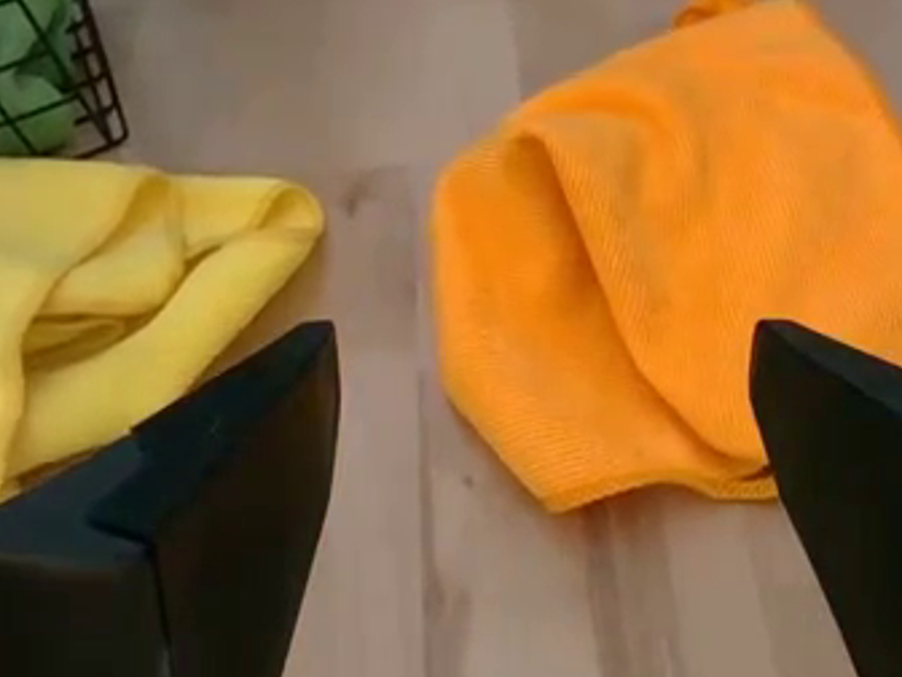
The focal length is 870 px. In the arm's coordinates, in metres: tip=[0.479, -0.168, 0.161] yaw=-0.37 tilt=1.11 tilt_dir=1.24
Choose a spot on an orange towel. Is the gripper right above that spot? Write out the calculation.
Orange towel: pixel (726, 269)
Going straight down, the gripper lands: below the picture
Offset right in the picture ~ 0.066 m
Offset up in the picture ~ 0.126 m
Picture right, in the arm's axes = (cos(yaw), sin(yaw)) = (cos(-0.37), sin(-0.37)) = (0.932, -0.362)
Picture up, in the arm's axes = (-sin(yaw), cos(yaw)) = (0.362, 0.932)
Move = offset right * picture right + offset up * picture up = 0.066 * (0.932, -0.362) + 0.126 * (0.362, 0.932) = (0.107, 0.094) m
Target = tip + move = (0.479, -0.168) + (0.107, 0.094) = (0.586, -0.074) m
Length of the move = sqrt(0.107**2 + 0.094**2) = 0.142 m
Lined up (within 0.02 m)? 0.142 >= 0.02, so no
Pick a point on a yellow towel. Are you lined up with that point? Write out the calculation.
Yellow towel: pixel (1, 350)
Going straight down, the gripper lands: below the picture
Offset right in the picture ~ -0.167 m
Offset up in the picture ~ 0.098 m
Picture right, in the arm's axes = (cos(yaw), sin(yaw)) = (cos(-0.37), sin(-0.37)) = (0.932, -0.362)
Picture up, in the arm's axes = (-sin(yaw), cos(yaw)) = (0.362, 0.932)
Move = offset right * picture right + offset up * picture up = -0.167 * (0.932, -0.362) + 0.098 * (0.362, 0.932) = (-0.120, 0.152) m
Target = tip + move = (0.479, -0.168) + (-0.120, 0.152) = (0.359, -0.016) m
Length of the move = sqrt((-0.120)**2 + 0.152**2) = 0.194 m
Lined up (within 0.02 m)? 0.194 >= 0.02, so no
